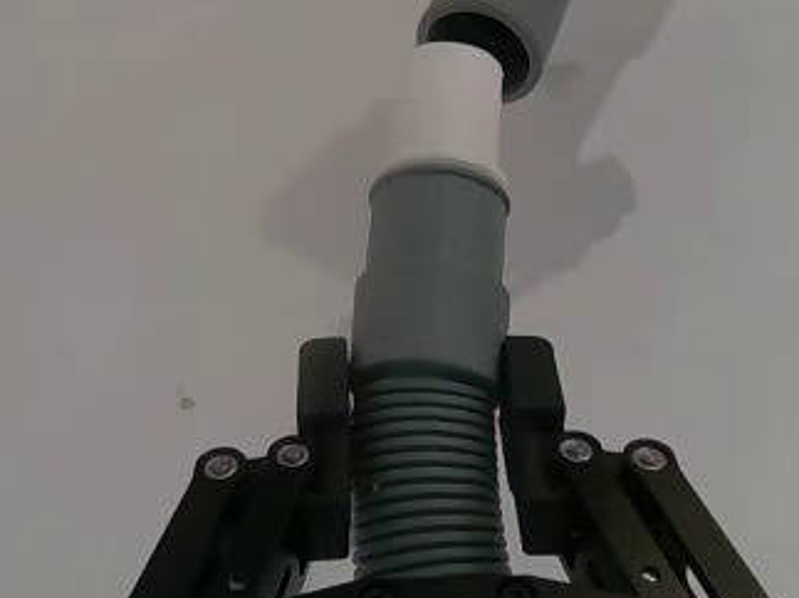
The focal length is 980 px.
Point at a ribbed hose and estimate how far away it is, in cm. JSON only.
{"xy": [429, 515], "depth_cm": 14.4}
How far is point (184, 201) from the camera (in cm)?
35.6
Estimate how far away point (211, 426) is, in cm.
29.8
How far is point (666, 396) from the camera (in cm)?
27.8
